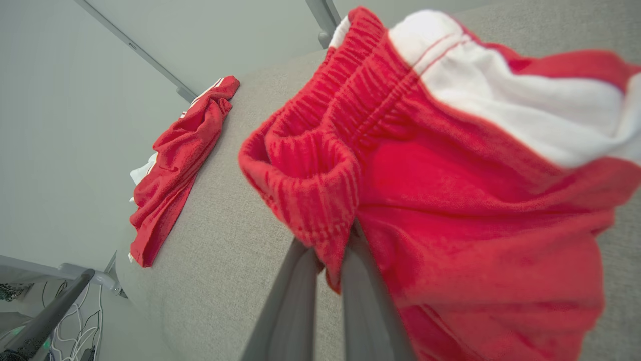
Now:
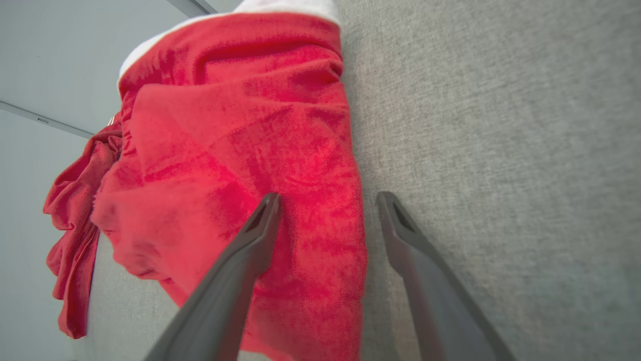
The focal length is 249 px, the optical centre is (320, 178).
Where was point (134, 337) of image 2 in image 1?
[227, 294]
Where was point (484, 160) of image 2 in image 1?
out of view
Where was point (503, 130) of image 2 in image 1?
out of view
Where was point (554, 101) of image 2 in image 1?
out of view
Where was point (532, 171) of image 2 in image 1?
out of view
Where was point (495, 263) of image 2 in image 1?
out of view
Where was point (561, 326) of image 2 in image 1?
out of view
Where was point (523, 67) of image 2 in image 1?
out of view
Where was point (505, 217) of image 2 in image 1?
out of view
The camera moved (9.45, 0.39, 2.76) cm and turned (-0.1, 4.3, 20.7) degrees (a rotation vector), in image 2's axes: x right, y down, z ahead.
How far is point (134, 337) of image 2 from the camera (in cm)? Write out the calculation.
In image 1: (227, 294)
Lens distortion: too large to triangulate
Estimated depth ~ 19.9 cm
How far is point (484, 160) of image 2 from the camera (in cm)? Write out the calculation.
In image 1: out of view, so can't triangulate
Estimated depth ~ 8.2 cm
